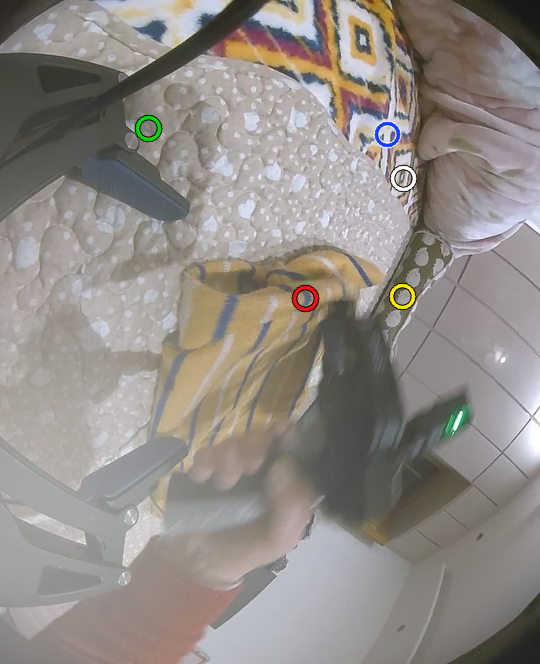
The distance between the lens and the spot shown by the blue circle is 18.9 cm.
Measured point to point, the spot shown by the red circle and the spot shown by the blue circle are 23.2 cm apart.
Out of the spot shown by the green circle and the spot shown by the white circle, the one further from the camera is the spot shown by the white circle.
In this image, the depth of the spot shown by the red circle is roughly 13.0 cm.
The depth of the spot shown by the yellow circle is 50.6 cm.
